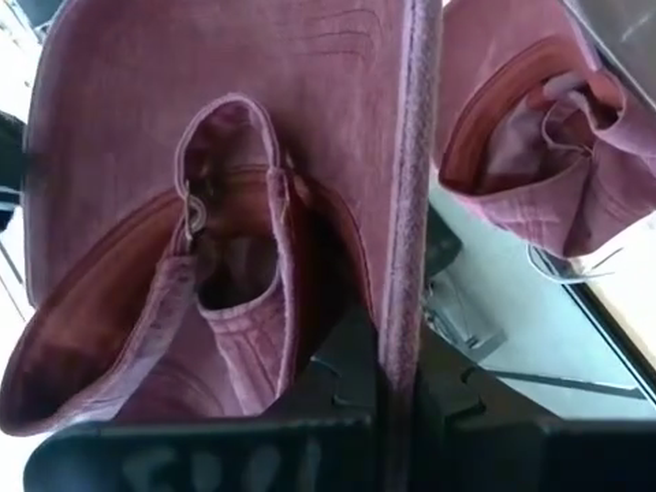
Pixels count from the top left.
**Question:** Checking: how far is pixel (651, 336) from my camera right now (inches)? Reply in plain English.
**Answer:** The camera is separated from pixel (651, 336) by 18.1 inches.

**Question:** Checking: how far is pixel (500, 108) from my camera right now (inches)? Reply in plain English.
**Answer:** The camera is separated from pixel (500, 108) by 13.8 inches.

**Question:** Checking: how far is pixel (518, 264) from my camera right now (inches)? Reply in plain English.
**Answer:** The camera is separated from pixel (518, 264) by 100.5 inches.

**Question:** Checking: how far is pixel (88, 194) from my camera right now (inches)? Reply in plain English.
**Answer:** The camera is separated from pixel (88, 194) by 7.3 inches.

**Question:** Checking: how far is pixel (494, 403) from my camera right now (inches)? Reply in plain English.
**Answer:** The camera is separated from pixel (494, 403) by 2.4 inches.

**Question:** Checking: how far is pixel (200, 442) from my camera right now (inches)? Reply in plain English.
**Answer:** The camera is separated from pixel (200, 442) by 1.4 inches.

